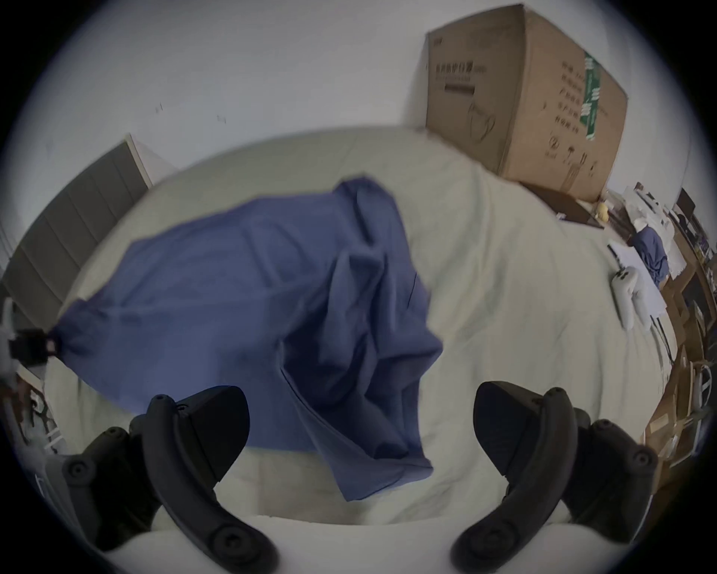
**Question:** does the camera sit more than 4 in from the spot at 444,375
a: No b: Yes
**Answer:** b

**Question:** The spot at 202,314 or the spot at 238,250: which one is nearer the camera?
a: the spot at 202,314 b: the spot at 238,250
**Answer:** a

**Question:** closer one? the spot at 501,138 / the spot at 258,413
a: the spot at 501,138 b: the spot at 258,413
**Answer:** b

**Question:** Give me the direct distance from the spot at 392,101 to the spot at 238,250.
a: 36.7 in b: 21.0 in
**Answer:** a

